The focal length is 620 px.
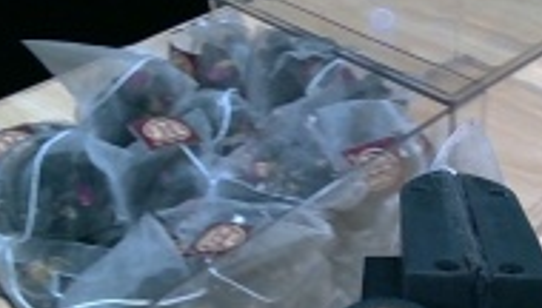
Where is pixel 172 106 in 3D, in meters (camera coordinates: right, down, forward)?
(-0.036, -0.018, 0.255)

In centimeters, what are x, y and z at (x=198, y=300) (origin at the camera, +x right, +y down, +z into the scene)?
(-2.1, 4.3, 18.6)

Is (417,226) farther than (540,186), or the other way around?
(540,186)

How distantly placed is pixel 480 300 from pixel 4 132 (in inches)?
8.96

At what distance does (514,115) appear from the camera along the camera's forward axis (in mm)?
232

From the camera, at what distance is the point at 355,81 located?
24.0 centimetres

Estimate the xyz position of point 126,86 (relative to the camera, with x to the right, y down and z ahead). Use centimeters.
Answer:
(-5.2, -2.5, 25.1)

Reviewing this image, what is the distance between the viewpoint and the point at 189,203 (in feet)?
0.72

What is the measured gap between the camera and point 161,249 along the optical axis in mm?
198

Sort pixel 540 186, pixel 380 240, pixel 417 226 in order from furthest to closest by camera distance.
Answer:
pixel 540 186 > pixel 380 240 > pixel 417 226

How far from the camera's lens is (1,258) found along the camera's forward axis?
226 mm

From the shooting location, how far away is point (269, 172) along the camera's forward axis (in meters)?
0.21

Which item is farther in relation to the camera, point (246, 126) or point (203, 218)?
point (246, 126)

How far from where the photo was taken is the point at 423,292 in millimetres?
79

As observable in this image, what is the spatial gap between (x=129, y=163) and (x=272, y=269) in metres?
0.06

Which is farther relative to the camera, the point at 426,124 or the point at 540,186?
the point at 540,186

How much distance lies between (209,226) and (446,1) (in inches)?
10.91

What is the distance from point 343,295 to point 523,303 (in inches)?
6.00

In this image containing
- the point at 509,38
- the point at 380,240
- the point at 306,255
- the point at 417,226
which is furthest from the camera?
the point at 509,38

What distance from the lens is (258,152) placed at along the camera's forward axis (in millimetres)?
219

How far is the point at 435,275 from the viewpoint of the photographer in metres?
0.08

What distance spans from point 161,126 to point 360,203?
0.258 feet
